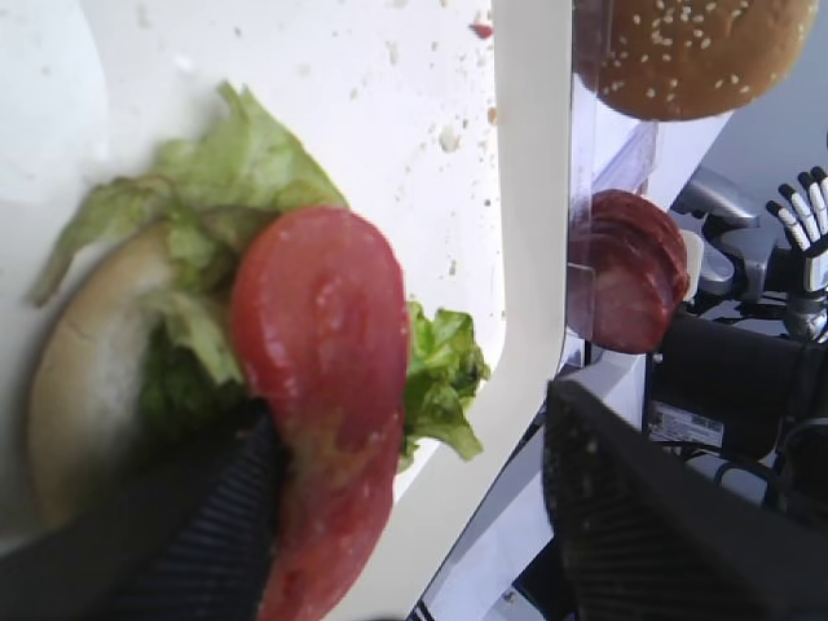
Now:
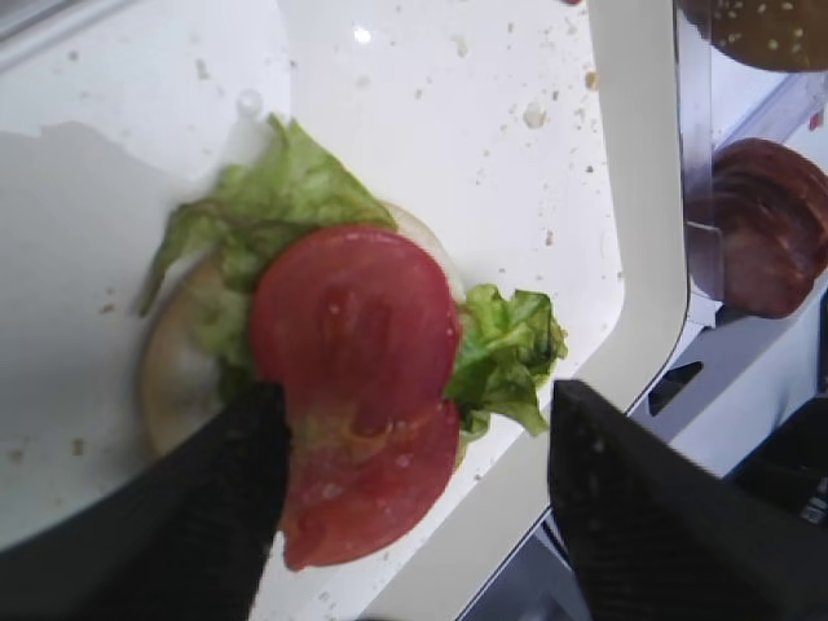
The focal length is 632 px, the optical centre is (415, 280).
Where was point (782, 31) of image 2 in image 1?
[659, 81]
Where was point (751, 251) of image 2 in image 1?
[621, 288]
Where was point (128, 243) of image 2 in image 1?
[30, 213]
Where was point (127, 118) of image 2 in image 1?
[50, 53]
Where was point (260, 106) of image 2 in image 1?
[200, 73]
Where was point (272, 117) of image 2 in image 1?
[225, 83]
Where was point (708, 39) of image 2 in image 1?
[594, 87]
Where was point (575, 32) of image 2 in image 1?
[482, 65]
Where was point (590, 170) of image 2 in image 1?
[487, 203]
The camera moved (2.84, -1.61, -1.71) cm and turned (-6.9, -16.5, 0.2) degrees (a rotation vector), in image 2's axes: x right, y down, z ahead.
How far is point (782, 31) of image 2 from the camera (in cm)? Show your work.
Same point in image 1: (659, 81)
Lens distortion: small
With the camera's turn undone = (659, 81) rotated by (6.9, 16.5, -0.2) degrees = (923, -55)
Parallax in x = 923 - 782 = 141 px
Pixels from centre = 923 - 415 = 508 px
Depth = (focal length · move right - pixels from centre · move ahead) / parallax = (632 · 2.84 - 508 · (-1.71)) / 141 = (1794.88 - (-868.68)) / 141 = 2663.56 / 141 = 18.9 cm
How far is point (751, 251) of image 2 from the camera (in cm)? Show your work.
Same point in image 1: (621, 288)
Lens distortion: small
With the camera's turn undone = (621, 288) rotated by (6.9, 16.5, -0.2) degrees = (853, 205)
Parallax in x = 853 - 751 = 102 px
Pixels from centre = 853 - 415 = 438 px
Depth = (focal length · move right - pixels from centre · move ahead) / parallax = (632 · 2.84 - 438 · (-1.71)) / 102 = (1794.88 - (-748.98)) / 102 = 2543.86 / 102 = 24.9 cm
